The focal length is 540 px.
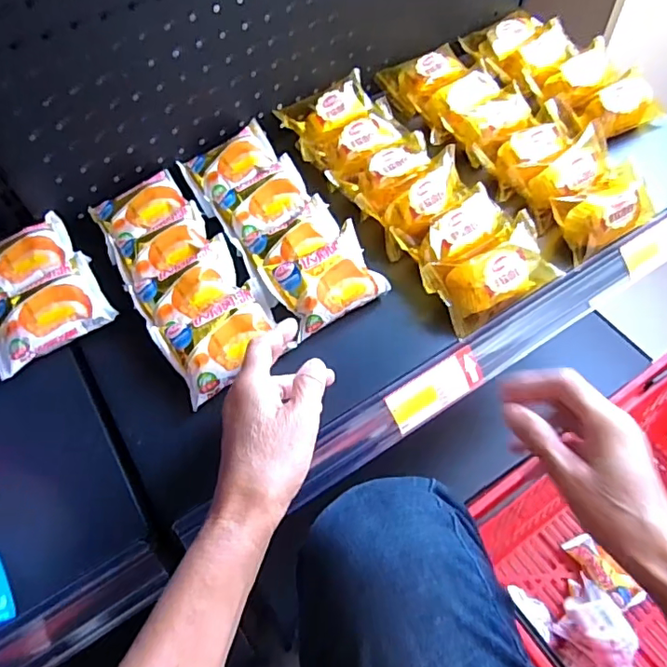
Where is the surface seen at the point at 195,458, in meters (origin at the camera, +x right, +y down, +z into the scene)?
(-0.113, 0.103, 0.438)

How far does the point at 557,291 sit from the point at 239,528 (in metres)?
0.369

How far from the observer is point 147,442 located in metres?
0.449

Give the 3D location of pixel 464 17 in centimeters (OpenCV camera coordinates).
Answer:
(16.3, -39.3, 66.5)

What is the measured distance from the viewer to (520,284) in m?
0.482

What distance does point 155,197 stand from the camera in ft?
1.800

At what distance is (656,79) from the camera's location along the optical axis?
3.417ft

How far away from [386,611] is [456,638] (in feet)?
0.146

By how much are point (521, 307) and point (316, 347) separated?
7.64 inches

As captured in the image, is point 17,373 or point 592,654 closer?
point 17,373

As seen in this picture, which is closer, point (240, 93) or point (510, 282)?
point (510, 282)

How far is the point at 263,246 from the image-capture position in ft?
1.684

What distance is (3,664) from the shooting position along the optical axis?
1.232 ft

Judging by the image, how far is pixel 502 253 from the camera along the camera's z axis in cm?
47.9

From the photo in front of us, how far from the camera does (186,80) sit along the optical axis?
0.531m

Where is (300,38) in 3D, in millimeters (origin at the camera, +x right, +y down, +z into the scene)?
(-35, -311, 564)

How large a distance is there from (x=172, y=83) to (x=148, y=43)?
45 millimetres

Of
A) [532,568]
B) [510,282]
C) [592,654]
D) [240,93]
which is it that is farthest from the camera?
[532,568]

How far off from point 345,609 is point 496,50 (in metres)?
0.642

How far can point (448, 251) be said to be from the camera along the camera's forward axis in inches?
19.50

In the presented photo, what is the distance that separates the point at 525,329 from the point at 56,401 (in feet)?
1.419

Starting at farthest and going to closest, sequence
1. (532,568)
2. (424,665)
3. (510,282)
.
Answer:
1. (532,568)
2. (510,282)
3. (424,665)

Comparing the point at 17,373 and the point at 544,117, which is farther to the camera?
the point at 544,117
